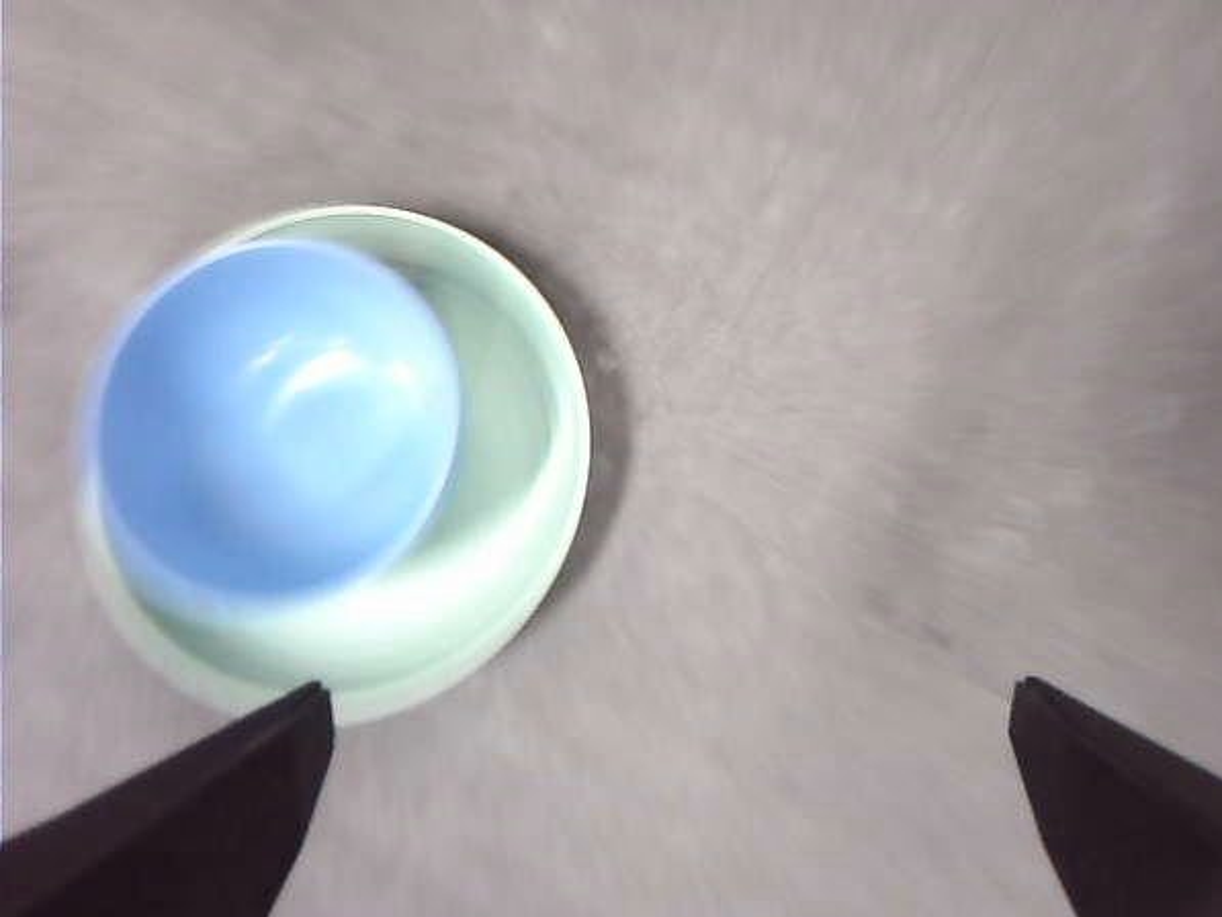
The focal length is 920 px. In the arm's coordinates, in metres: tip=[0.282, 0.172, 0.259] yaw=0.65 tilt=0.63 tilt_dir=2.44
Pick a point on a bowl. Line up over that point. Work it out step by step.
Bowl: pixel (275, 404)
Going straight down, the gripper lands at: (764, 716)
Offset right in the picture ≈ -0.188 m
Offset up in the picture ≈ 0.118 m
Picture right, in the arm's axes = (cos(yaw), sin(yaw)) = (cos(0.65), sin(0.65)) = (0.796, 0.605)
Picture up, in the arm's axes = (-sin(yaw), cos(yaw)) = (-0.605, 0.796)
Move = offset right × picture right + offset up × picture up = -0.188 × (0.796, 0.605) + 0.118 × (-0.605, 0.796) = (-0.221, -0.020) m
Goal = tip + move = (0.282, 0.172) + (-0.221, -0.020) = (0.061, 0.152) m
Distance to move = √((-0.221)² + (-0.020)²) = 0.222 m
Lined up before moving (within 0.02 m)? 0.222 ≥ 0.02, so no
